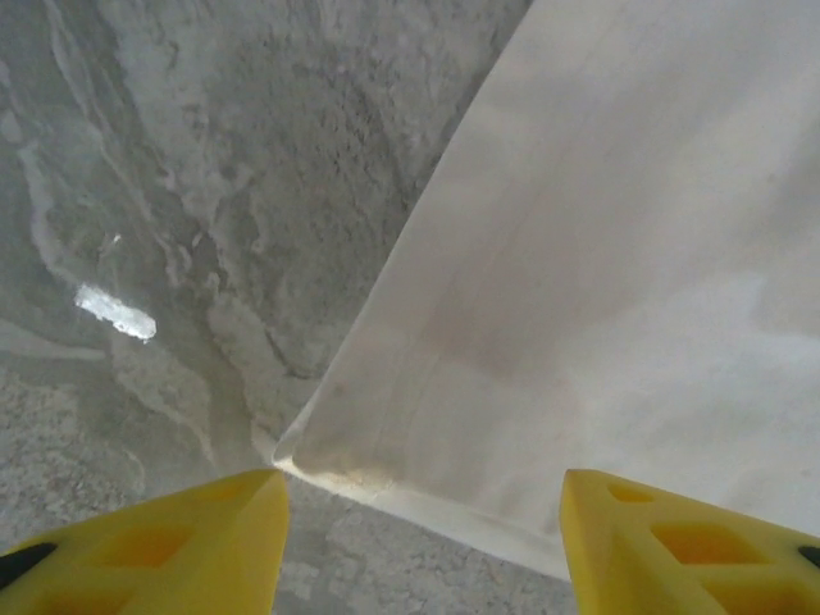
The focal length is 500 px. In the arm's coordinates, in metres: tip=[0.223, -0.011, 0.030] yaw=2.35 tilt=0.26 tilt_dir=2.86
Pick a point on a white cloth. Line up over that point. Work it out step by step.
White cloth: pixel (596, 295)
Where the gripper would land: (403, 440)
Offset right in the picture ≈ 0.043 m
Offset up in the picture ≈ 0.031 m
Picture right, in the arm's axes = (cos(yaw), sin(yaw)) = (cos(2.35), sin(2.35)) = (-0.703, 0.711)
Picture up, in the arm's axes = (-sin(yaw), cos(yaw)) = (-0.711, -0.703)
Move = offset right × picture right + offset up × picture up = 0.043 × (-0.703, 0.711) + 0.031 × (-0.711, -0.703) = (-0.052, 0.009) m
New position = tip + move = (0.223, -0.011) + (-0.052, 0.009) = (0.171, -0.002) m
Distance to move = √((-0.052)² + 0.009²) = 0.053 m
Already lined up (within 0.02 m)? 0.053 ≥ 0.02, so no
